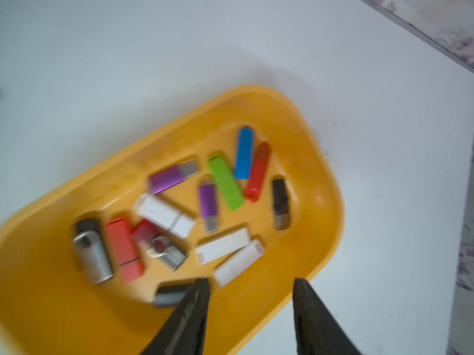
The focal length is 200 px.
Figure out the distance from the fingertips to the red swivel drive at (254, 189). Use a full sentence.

The red swivel drive at (254, 189) lies roughly 0.122 m from the fingertips.

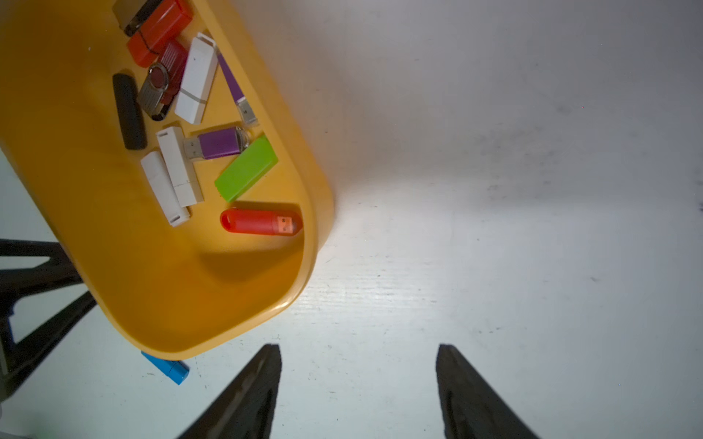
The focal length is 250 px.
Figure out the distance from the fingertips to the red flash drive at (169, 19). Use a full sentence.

The red flash drive at (169, 19) lies roughly 0.225 m from the fingertips.

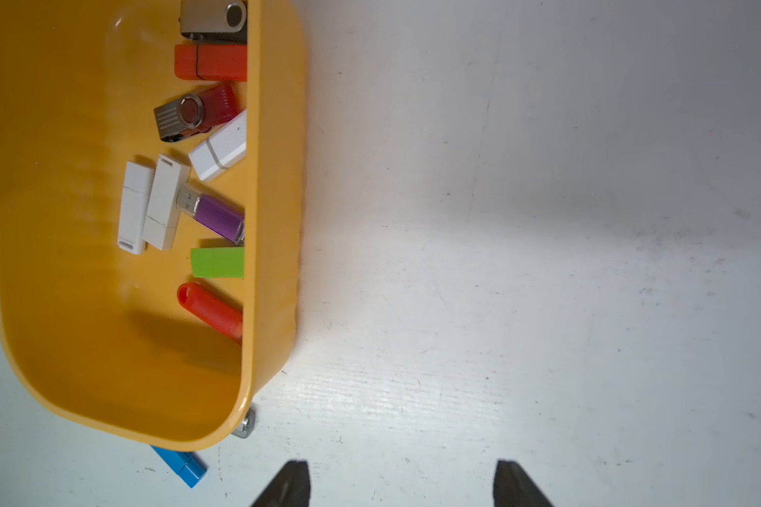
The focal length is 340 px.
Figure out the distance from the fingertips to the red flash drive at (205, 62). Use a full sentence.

The red flash drive at (205, 62) lies roughly 0.228 m from the fingertips.

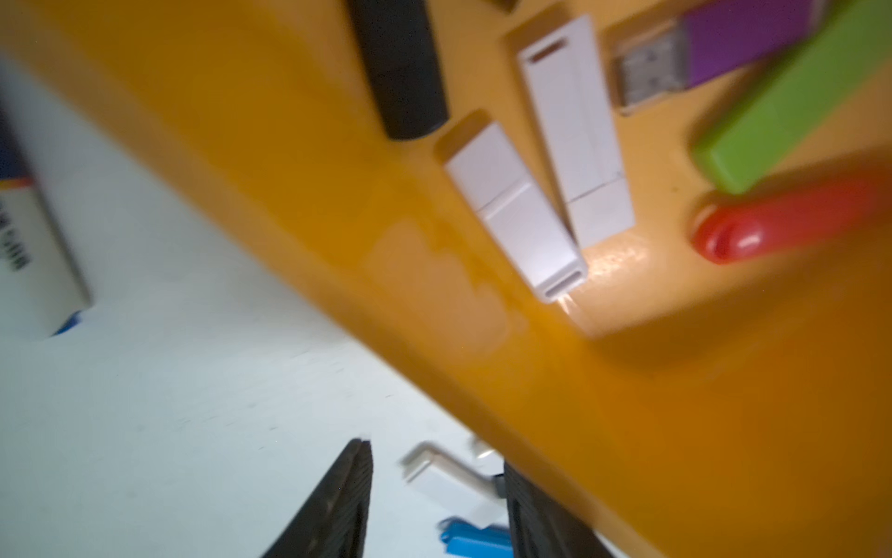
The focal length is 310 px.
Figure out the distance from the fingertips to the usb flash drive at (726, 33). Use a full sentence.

The usb flash drive at (726, 33) lies roughly 0.126 m from the fingertips.

